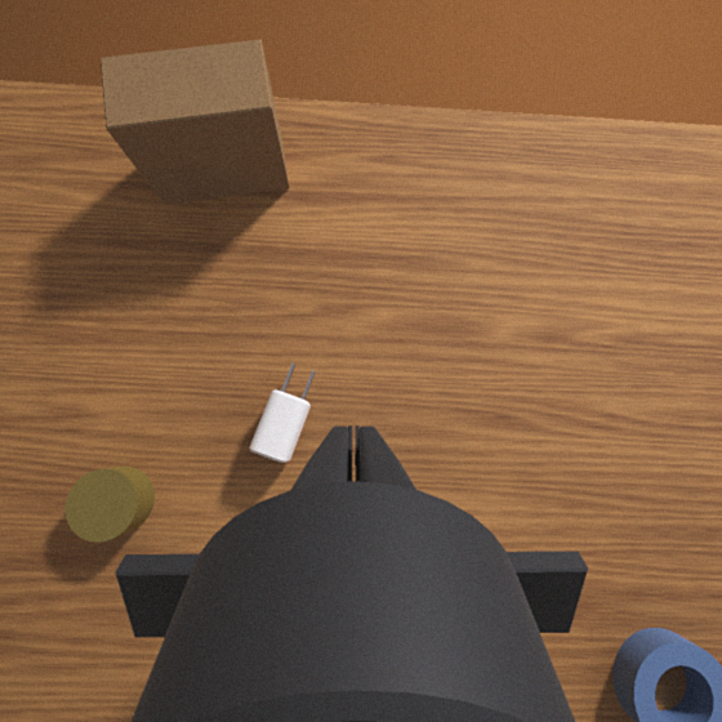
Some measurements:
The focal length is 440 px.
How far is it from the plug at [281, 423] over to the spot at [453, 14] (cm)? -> Around 128.6 centimeters
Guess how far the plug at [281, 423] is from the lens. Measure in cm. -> Around 24.2 centimeters
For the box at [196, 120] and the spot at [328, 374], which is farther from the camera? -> The spot at [328, 374]
